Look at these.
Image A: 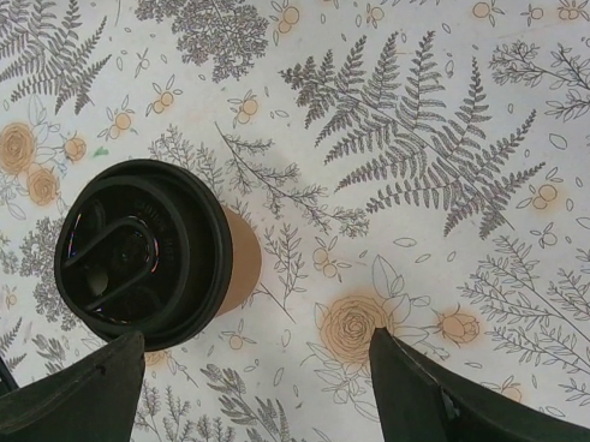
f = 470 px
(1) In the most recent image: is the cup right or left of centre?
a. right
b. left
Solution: b.
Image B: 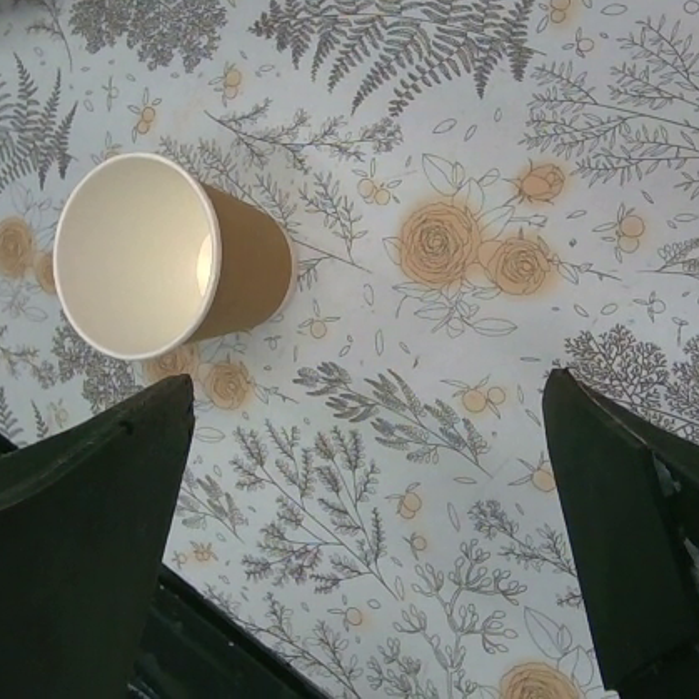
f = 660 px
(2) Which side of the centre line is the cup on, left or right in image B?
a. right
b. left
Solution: b.
